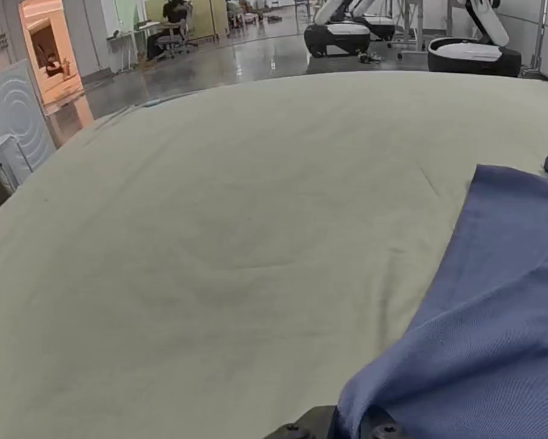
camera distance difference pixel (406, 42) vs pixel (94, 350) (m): 3.691
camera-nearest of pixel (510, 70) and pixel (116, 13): pixel (510, 70)
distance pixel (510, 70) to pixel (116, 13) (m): 6.836
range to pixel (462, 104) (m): 0.622
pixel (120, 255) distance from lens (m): 0.385
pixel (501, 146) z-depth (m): 0.450
